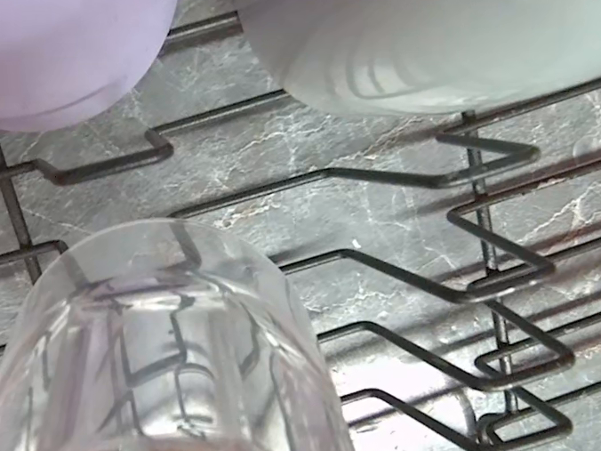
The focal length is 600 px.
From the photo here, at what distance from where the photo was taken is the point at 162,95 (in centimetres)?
19.9

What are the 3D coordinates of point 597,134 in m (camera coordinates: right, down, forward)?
(0.107, -0.032, 0.260)

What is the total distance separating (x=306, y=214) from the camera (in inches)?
8.83

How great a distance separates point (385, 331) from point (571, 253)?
0.078m

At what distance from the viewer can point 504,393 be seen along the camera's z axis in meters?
0.268

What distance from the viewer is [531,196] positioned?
0.836 feet

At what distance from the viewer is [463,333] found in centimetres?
25.6

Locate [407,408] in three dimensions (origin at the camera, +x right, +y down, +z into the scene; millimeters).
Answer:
(38, 67, 250)

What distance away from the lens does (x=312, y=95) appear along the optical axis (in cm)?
18.2

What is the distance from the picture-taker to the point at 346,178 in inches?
8.93

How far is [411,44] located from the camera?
126 mm

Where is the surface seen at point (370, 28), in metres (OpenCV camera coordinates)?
(0.013, -0.038, 0.131)

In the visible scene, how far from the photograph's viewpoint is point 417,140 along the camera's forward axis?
234mm
